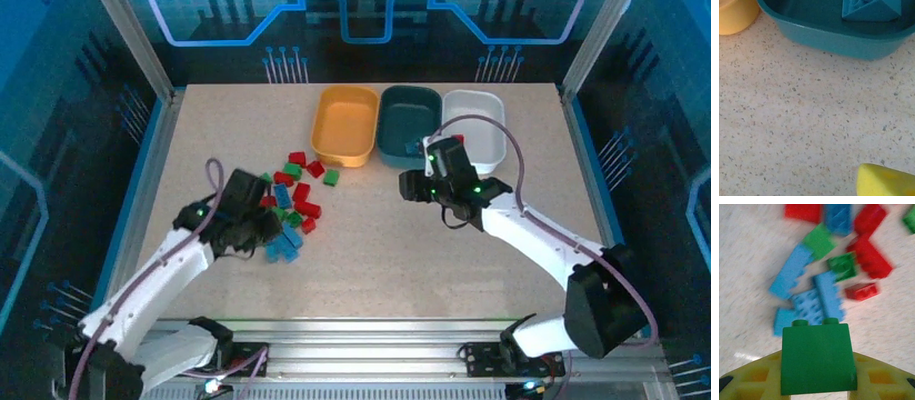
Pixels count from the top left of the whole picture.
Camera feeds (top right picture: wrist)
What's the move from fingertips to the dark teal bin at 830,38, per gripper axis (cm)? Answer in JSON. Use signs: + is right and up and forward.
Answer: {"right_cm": 4.0, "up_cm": 2.0, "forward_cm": 13.8}
